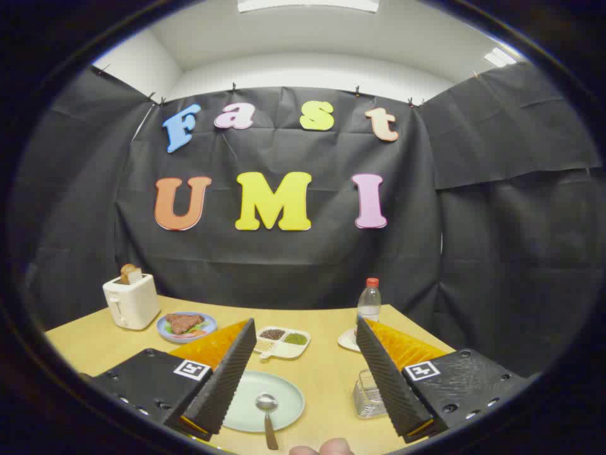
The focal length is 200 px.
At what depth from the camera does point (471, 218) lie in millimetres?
709

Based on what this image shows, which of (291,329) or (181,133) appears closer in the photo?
(291,329)

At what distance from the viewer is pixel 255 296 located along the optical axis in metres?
0.866

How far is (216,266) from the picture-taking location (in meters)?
0.858

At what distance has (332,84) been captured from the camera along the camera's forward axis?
39.65 inches

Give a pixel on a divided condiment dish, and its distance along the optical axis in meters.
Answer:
(282, 340), 0.484 meters

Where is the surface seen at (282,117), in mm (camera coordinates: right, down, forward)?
(-120, -687, 950)

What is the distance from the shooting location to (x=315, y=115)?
972 millimetres

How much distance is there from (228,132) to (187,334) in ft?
3.405

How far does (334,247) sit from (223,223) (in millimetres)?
523

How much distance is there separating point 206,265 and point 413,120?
152.7cm

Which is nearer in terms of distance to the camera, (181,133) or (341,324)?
(341,324)

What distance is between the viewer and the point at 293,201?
3.061 ft

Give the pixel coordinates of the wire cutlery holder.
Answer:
(368, 395)

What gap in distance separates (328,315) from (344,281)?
248 mm

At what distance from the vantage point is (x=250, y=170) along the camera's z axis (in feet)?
3.001

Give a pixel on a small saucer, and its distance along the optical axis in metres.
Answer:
[348,341], 0.485 metres

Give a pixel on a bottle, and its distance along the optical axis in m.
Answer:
(369, 303), 0.467 m

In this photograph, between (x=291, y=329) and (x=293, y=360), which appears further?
(x=291, y=329)

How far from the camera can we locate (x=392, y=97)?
40.77 inches

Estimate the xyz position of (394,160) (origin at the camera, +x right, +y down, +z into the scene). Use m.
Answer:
(0.491, -0.422, 0.976)

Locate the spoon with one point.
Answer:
[267, 406]

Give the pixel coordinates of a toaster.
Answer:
(130,302)
